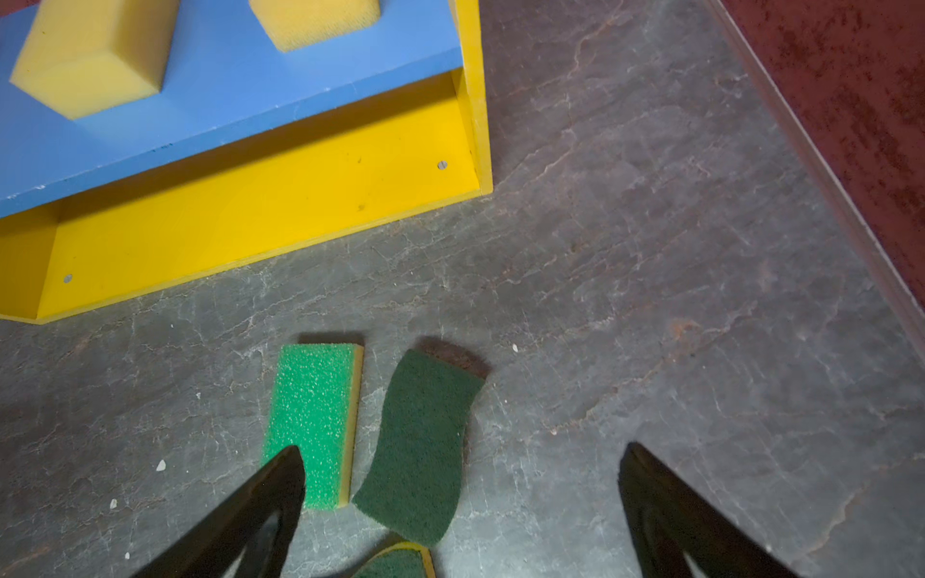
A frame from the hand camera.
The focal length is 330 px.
**Question:** Which of the yellow sponge at pixel (300, 22) or the bright green-topped rectangular sponge at pixel (316, 390) has the larger y coordinate if y increases downward in the image?
[1] the yellow sponge [2] the bright green-topped rectangular sponge
**Answer:** 2

**Question:** Which side of centre would the bright green-topped rectangular sponge at pixel (316, 390) appear on in a copy of this photo wrongly mirrored left-to-right once, right or left?
[1] right [2] left
**Answer:** 1

**Question:** Would at least one of these be false in the camera view: 'the yellow sponge at pixel (300, 22) is right of the gripper', 'the gripper is left of the yellow sponge at pixel (300, 22)'?
[1] yes [2] no
**Answer:** 1

**Question:** Is the bright green-topped rectangular sponge at pixel (316, 390) inside a full-height crop that spans from the image's left edge to the gripper?
[1] no [2] yes
**Answer:** 2

